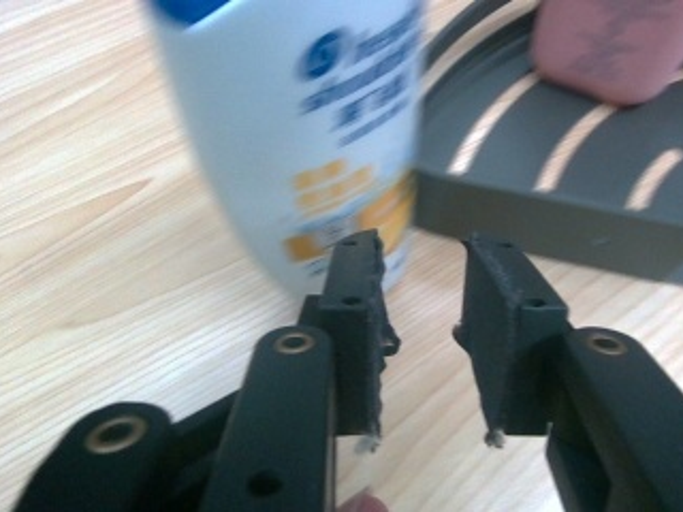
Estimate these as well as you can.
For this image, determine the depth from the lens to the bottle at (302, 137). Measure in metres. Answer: Looks like 0.104 m.
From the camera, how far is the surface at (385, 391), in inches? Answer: 6.7 in.
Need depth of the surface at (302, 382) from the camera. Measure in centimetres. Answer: The surface at (302, 382) sits about 6.5 cm away.
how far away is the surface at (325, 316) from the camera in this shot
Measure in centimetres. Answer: The depth is 7.8 cm.
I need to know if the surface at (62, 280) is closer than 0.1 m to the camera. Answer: nope
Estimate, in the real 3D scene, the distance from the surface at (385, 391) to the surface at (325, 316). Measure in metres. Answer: Best guess: 0.102 m.
